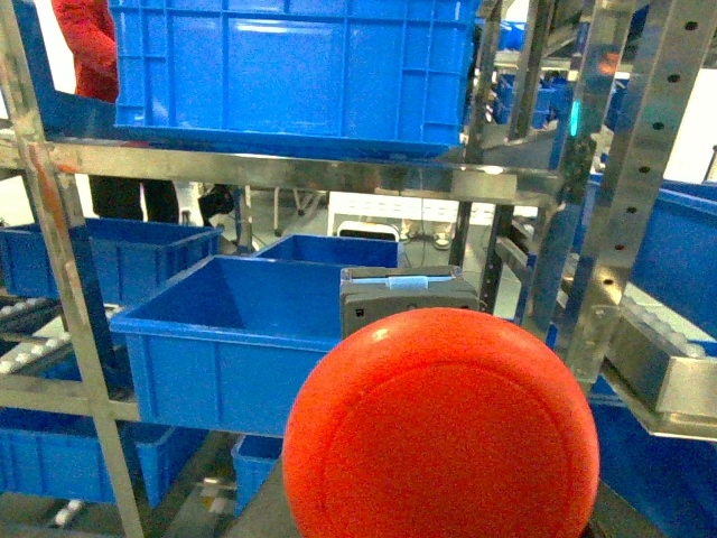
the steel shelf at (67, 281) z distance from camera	24 inches
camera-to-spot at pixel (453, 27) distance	19 inches
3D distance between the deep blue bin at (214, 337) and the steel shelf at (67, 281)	8 inches
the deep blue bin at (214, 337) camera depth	24 inches
